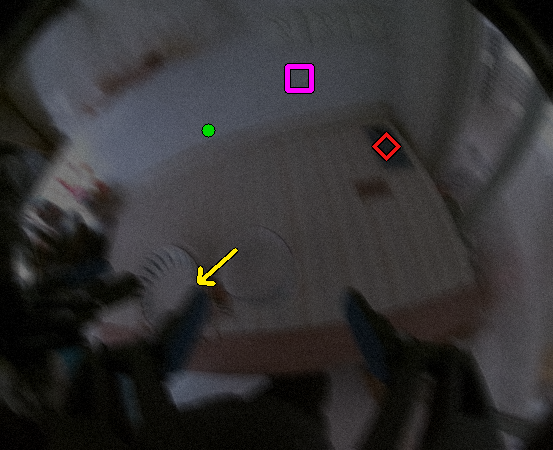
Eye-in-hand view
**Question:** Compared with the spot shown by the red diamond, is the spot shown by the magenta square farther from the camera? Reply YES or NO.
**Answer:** NO

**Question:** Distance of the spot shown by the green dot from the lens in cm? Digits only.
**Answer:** 50.7

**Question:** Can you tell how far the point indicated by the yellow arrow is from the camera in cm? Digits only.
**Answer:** 40.3

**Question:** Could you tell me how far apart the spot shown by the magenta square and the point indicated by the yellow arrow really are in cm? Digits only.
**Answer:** 50.3

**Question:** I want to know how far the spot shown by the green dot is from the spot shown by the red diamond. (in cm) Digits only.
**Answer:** 47.1

